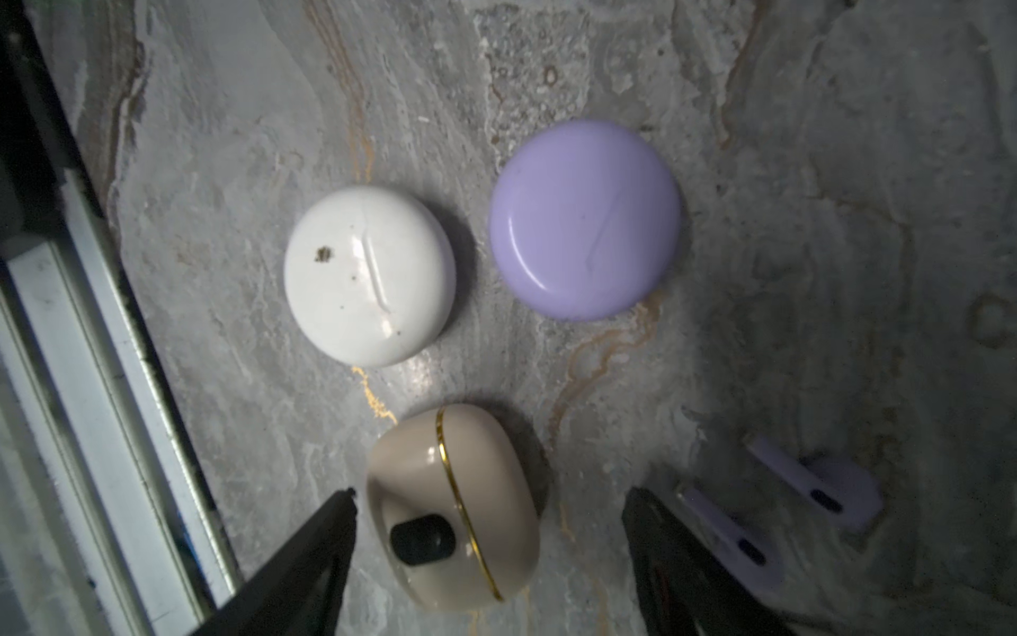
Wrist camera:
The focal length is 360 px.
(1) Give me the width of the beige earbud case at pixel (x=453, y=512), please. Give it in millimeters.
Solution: about 43 millimetres
